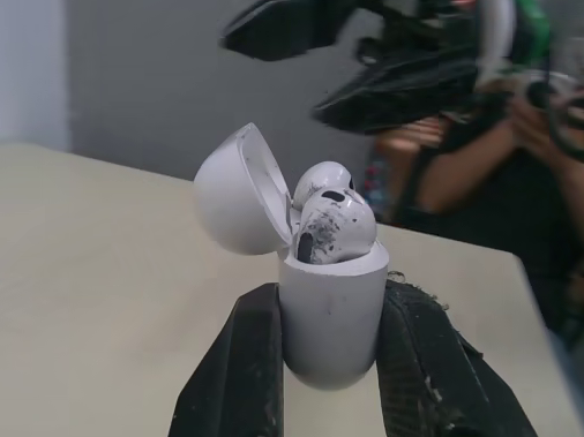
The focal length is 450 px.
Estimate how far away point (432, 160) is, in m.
0.863
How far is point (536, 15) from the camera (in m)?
0.219
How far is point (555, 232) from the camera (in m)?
0.886
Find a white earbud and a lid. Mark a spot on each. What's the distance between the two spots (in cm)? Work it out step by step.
White earbud: at (328, 173), depth: about 9.0 cm
Lid: at (240, 190), depth: about 7.3 cm
Offset across the image: about 1.7 cm
Depth offset = 9.0 - 7.3 = 1.7 cm
Total distance = sqrt(offset across the image^2 + depth offset^2) = sqrt(1.7^2 + 1.7^2) = 2.4 cm
